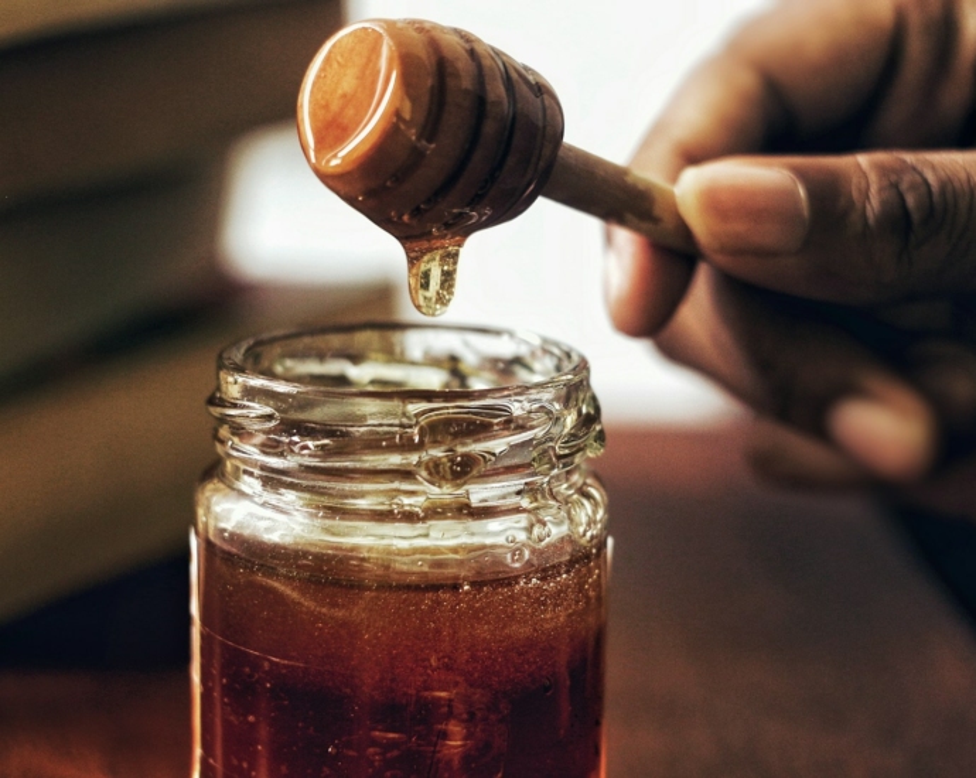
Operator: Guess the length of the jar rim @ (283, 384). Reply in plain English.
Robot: Somewhere around 0.054 m.
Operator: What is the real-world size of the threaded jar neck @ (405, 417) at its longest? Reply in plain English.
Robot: I'd guess 0.054 m.
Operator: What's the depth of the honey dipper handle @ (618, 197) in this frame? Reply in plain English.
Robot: I'd estimate 0.267 m.
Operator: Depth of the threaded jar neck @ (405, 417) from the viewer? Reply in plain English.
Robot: Somewhere near 0.236 m.
